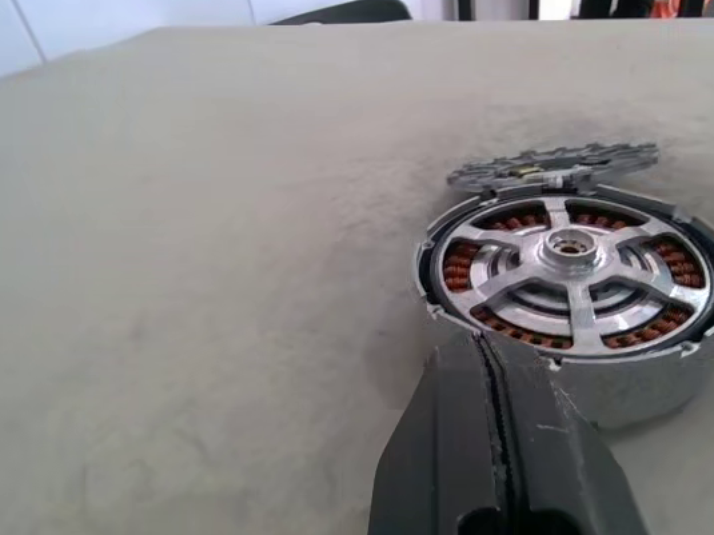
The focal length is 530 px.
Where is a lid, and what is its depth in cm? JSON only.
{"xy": [487, 175], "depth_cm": 21.5}
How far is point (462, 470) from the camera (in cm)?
6.1
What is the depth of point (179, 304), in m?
0.181
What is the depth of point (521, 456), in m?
0.062
